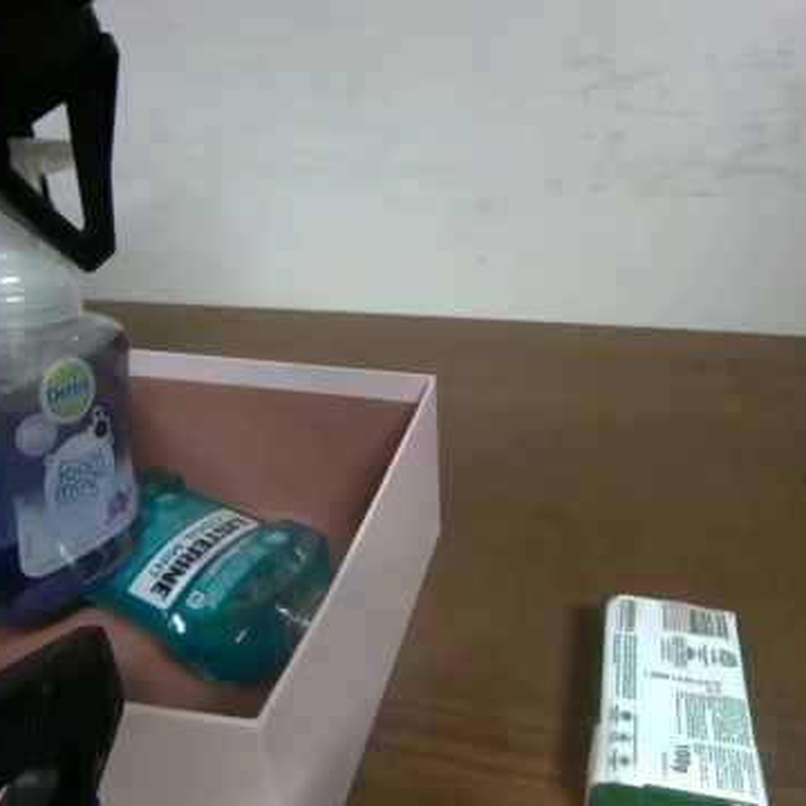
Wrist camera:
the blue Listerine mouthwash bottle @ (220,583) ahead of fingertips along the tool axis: 16.7 cm
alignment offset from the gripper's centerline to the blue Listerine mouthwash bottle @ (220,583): left: 10.2 cm; down: 12.0 cm
